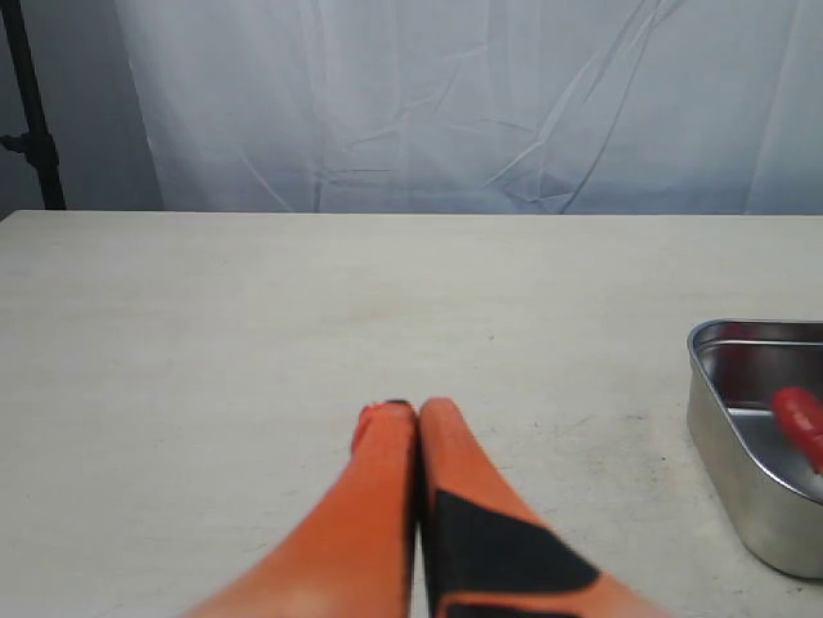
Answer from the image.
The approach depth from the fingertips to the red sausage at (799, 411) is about 21.9cm.
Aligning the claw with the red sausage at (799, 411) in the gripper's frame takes 22.4cm right and 12.9cm down.
